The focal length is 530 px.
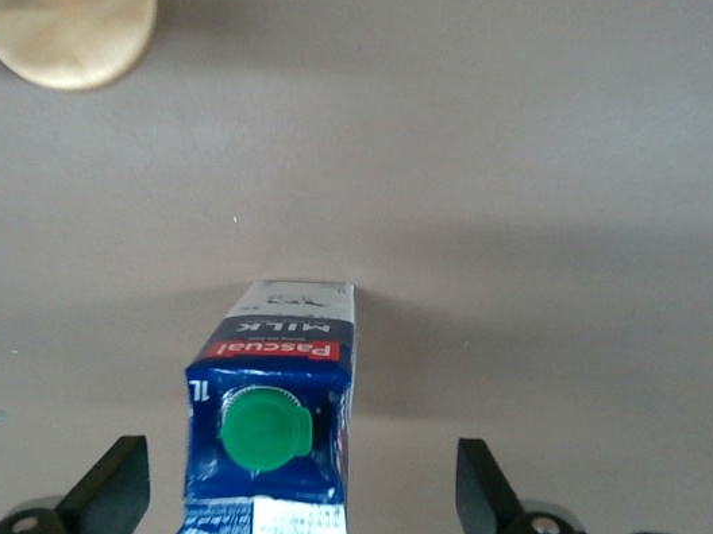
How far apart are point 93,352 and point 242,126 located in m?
0.21

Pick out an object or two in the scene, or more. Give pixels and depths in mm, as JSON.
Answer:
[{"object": "milk", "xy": [272, 448], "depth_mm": 201}]

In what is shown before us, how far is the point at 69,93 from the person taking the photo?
366mm

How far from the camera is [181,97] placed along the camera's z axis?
369mm

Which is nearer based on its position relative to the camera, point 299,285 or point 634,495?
point 299,285

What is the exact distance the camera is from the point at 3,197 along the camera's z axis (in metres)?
0.38

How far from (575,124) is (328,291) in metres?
0.21

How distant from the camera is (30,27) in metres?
0.35

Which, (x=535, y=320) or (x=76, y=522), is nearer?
(x=76, y=522)

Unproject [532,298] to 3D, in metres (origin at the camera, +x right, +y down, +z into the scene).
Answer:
(0.134, 0.024, 0.403)

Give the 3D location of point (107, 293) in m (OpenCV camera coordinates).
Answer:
(-0.190, 0.020, 0.391)

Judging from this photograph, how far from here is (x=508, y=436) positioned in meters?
0.42

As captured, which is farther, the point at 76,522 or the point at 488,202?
the point at 488,202

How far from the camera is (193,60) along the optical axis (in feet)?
1.20

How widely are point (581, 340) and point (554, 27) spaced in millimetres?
231

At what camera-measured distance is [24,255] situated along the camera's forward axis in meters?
0.38

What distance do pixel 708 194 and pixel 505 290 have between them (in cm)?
16.3

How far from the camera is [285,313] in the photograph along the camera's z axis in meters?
0.29
